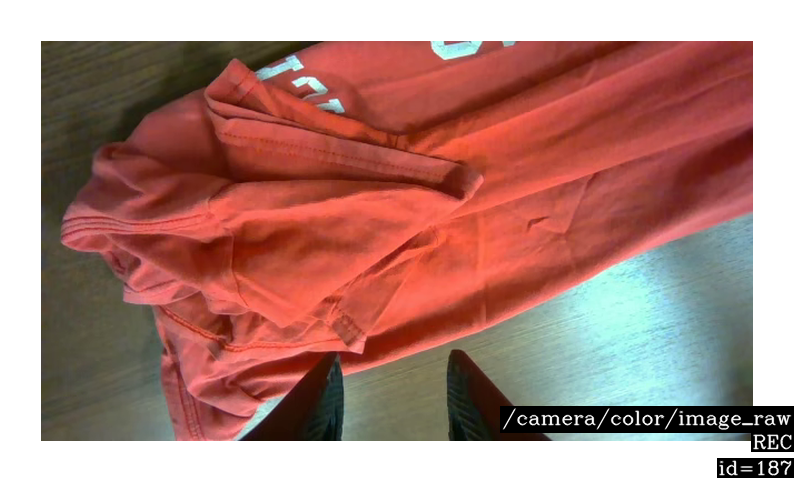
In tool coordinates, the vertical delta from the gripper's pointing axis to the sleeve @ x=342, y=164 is 0.8 inches up.
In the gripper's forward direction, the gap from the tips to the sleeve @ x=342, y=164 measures 5.2 inches.
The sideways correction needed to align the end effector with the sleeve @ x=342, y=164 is 1.2 inches to the left.
